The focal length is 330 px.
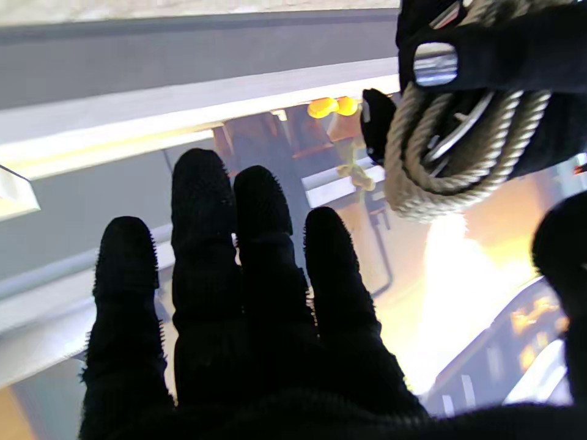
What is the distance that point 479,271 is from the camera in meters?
0.708

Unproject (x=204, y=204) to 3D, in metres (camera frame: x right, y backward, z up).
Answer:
(-0.026, -0.095, 0.004)

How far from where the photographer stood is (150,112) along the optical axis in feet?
1.251

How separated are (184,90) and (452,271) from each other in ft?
1.874

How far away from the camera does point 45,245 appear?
0.320 meters

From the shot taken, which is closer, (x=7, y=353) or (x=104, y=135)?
(x=7, y=353)

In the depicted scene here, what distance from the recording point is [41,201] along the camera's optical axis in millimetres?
322

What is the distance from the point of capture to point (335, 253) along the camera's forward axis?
4.89 inches

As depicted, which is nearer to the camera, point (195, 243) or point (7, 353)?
point (195, 243)

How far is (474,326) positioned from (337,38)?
60.3 cm

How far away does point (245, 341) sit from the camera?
0.287 ft

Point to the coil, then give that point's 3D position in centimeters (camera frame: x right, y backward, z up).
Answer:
[458, 146], at (6.6, -13.6, 2.9)

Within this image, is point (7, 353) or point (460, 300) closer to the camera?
point (7, 353)

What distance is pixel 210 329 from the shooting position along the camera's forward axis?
0.086 meters

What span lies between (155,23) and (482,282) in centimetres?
74.1

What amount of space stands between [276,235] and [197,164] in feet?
0.105

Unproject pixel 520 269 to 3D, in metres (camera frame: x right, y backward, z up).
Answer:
(0.527, -0.794, -0.116)

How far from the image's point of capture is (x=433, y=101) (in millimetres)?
138
